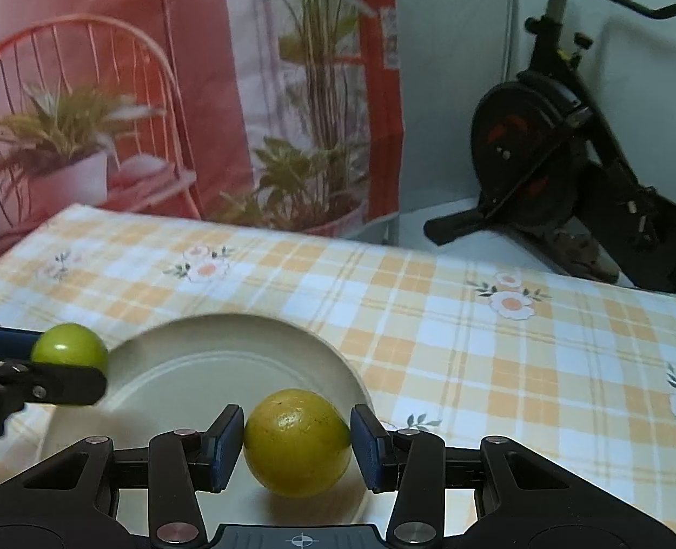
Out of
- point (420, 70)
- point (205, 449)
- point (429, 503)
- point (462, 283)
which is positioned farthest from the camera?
point (420, 70)

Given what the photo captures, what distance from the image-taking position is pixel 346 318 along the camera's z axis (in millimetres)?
298

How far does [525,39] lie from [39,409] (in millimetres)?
1624

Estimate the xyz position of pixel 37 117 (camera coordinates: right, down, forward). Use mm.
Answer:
(-451, -262, 461)

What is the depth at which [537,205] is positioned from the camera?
1.117 meters

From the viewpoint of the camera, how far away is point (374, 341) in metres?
0.277

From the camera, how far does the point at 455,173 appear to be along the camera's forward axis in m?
1.444

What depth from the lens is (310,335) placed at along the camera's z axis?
0.797 ft

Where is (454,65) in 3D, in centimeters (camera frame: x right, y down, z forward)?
(41.5, -73.1, 122.9)

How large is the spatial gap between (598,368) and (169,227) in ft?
1.473

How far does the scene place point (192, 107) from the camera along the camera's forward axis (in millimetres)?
629

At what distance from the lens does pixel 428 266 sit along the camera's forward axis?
351 mm

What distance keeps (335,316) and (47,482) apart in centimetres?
24.8

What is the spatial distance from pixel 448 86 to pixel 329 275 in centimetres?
120.6

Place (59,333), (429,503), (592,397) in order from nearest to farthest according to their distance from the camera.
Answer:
(429,503)
(59,333)
(592,397)

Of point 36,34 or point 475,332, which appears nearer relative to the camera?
point 475,332

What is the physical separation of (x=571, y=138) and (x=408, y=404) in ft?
3.274

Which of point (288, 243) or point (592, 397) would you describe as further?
point (288, 243)

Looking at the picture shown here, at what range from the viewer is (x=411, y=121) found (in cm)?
132.5

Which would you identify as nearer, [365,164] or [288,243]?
[288,243]

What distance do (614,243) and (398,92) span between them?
68.0 centimetres

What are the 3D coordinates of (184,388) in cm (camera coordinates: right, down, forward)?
(-9.8, 7.2, 23.8)

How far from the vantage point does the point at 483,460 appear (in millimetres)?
82
